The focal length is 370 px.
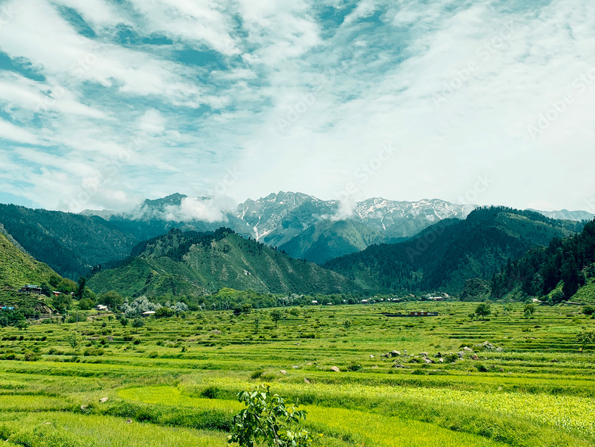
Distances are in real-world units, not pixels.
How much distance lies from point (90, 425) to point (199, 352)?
4373 centimetres

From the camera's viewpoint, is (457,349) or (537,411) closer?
(537,411)

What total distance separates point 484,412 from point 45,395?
44.9 metres

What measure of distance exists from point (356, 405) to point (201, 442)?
15.0 m

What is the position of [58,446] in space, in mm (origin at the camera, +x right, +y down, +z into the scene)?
(-16452, 15437, 23203)

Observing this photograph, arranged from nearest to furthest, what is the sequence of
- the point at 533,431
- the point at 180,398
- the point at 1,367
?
the point at 533,431 → the point at 180,398 → the point at 1,367

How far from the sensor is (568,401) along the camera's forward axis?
3460cm

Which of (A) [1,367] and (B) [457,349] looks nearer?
(A) [1,367]

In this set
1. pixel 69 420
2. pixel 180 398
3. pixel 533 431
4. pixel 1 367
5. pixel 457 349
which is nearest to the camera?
pixel 533 431

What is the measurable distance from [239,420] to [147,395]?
35.5 metres

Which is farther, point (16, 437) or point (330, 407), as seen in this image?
point (330, 407)

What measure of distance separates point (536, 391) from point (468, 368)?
38.1 ft

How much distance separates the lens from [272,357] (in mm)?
65215

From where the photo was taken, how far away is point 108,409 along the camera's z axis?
108 ft

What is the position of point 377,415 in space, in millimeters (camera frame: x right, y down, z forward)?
(6735, 16598, 31263)

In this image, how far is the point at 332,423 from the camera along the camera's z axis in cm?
2890

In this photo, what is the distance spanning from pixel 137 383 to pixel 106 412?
1265 centimetres

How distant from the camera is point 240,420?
9.55 m

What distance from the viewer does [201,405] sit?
1314 inches

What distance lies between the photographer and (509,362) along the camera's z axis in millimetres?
55450

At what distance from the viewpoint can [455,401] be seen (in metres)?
33.4

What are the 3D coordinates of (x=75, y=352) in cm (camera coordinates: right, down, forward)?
(-4516, 2649, 6987)

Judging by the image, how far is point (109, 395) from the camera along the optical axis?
3772 centimetres
